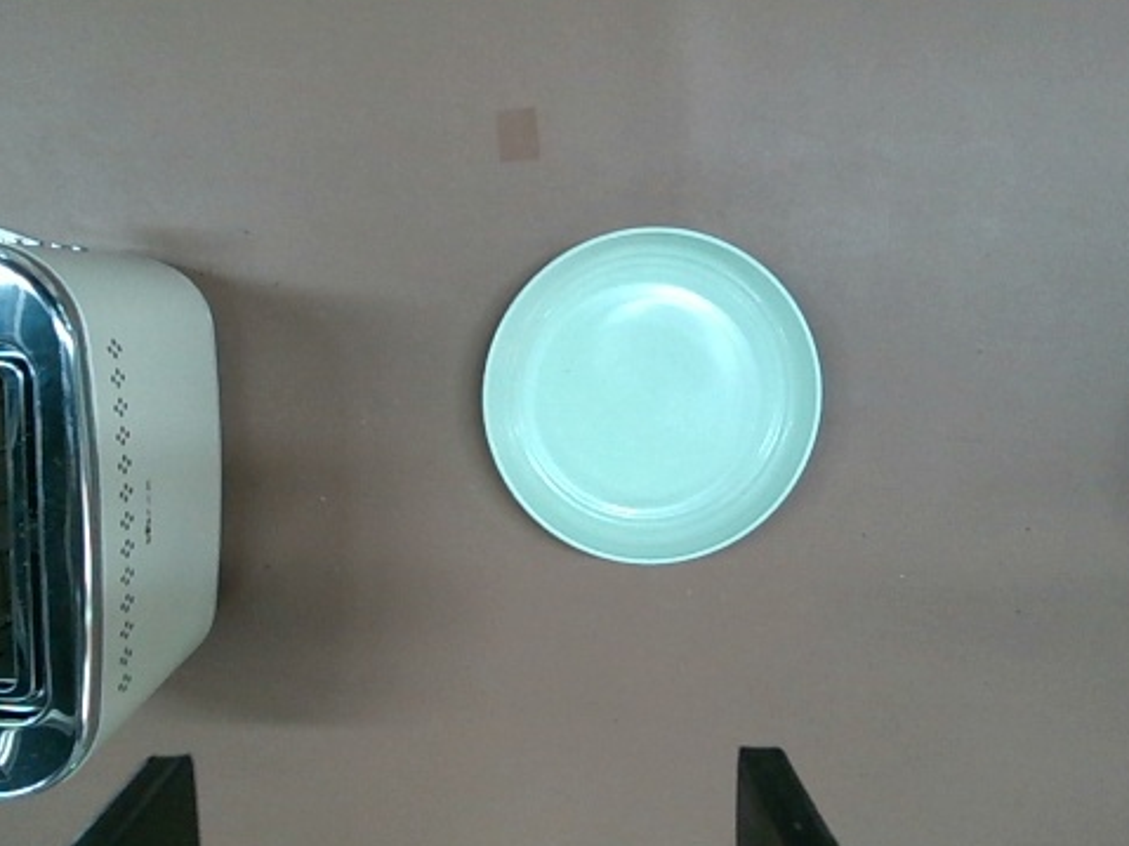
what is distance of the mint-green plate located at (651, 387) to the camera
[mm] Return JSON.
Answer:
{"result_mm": 551}
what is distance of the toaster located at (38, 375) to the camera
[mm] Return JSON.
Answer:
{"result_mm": 376}
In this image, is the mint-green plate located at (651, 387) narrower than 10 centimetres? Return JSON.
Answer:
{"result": false}
